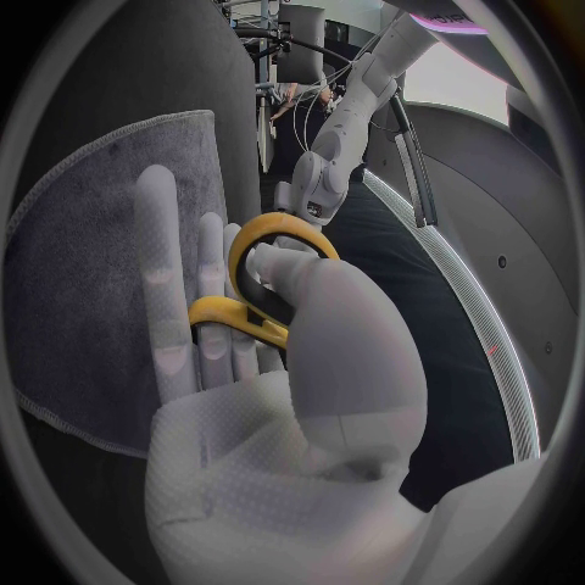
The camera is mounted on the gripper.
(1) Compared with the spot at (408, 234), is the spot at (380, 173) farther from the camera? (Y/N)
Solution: Y
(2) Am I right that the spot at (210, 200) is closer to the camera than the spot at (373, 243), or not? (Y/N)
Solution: Y
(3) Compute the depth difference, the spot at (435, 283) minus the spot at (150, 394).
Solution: 96.6 centimeters
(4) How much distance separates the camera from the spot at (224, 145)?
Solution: 25.0 centimeters
